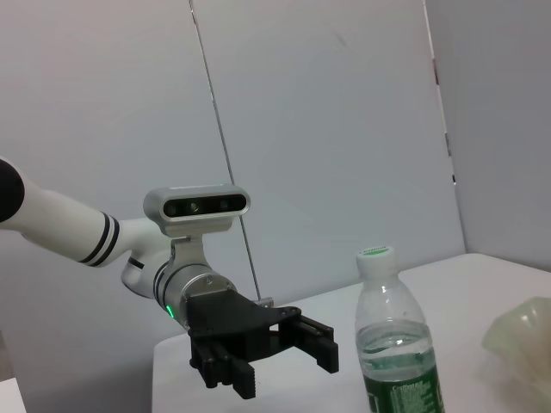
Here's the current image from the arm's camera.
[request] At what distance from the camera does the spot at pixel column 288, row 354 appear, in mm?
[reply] 683 mm.
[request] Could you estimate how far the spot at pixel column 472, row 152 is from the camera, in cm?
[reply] 90.1 cm.
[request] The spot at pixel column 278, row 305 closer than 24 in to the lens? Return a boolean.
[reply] False
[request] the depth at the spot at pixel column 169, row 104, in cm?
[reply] 83.4 cm.
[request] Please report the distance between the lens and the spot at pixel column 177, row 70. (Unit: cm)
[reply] 83.4 cm.
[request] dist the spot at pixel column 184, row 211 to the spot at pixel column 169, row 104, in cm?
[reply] 40.5 cm.
